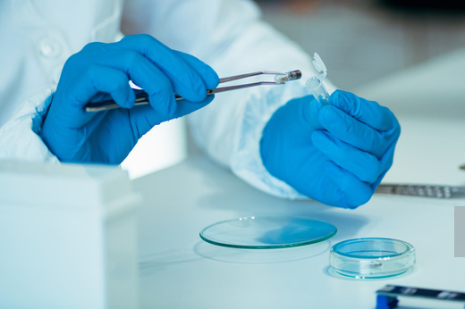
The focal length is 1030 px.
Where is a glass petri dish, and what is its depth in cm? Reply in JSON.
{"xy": [268, 232], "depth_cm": 66.1}
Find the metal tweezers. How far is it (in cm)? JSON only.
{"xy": [144, 95], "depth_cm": 64.0}
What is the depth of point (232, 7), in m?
0.975
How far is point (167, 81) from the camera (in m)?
0.628
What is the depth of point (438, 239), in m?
0.656
